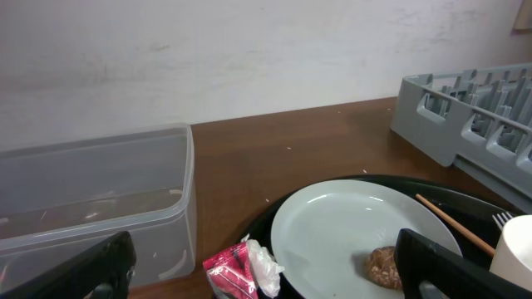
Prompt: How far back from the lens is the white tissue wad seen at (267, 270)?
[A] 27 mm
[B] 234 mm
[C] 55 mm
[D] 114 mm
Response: B

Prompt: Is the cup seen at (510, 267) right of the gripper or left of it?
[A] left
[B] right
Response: B

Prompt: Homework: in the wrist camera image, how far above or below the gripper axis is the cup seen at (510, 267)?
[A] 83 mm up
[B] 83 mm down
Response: B

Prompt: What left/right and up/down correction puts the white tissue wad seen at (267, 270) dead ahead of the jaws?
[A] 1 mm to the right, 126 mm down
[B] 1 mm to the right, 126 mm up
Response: A

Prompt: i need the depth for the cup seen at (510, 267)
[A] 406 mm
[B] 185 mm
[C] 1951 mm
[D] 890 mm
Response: B

